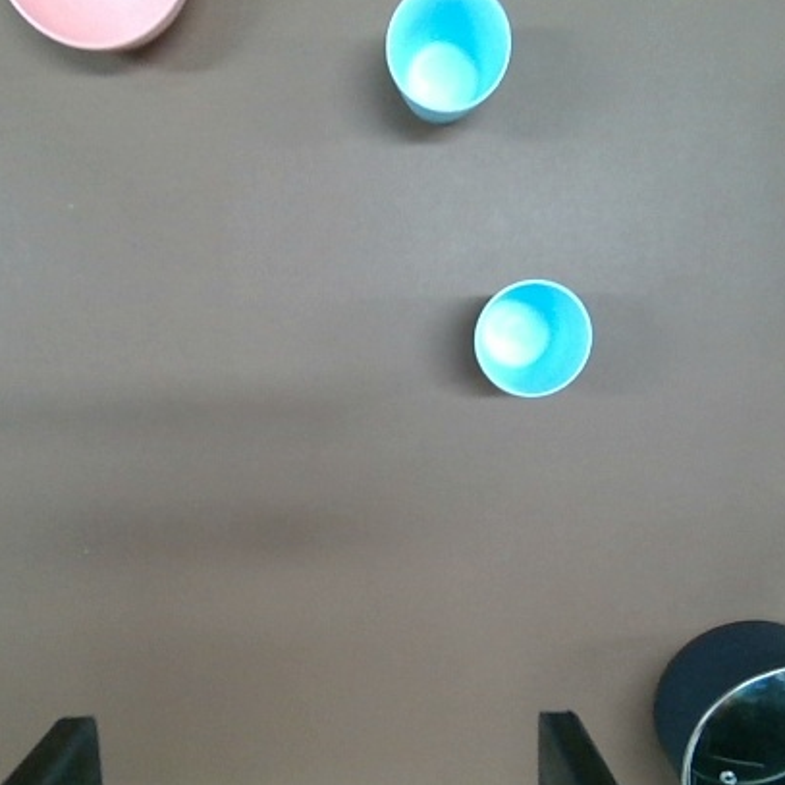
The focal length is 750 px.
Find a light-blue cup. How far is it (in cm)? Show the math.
Location: (450, 33)
Opposite edges: (386, 54), (510, 54)
Size in pixels = 510 - 386 = 124 px
True size ≈ 8.3 cm
Depth = focal length × true size / size in pixels = 750 × 8.3 / 124 = 50.2 cm
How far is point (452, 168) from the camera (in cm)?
55.1
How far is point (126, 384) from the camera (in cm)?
59.4
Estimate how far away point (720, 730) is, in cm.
55.1
